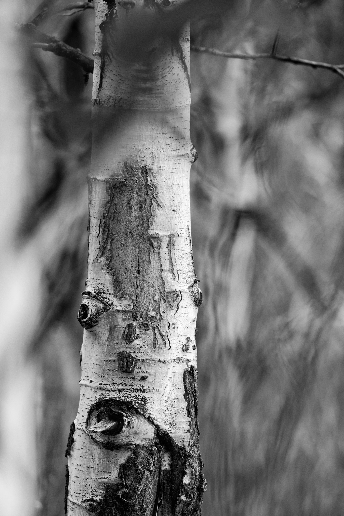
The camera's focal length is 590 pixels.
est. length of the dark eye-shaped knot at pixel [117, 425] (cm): 9
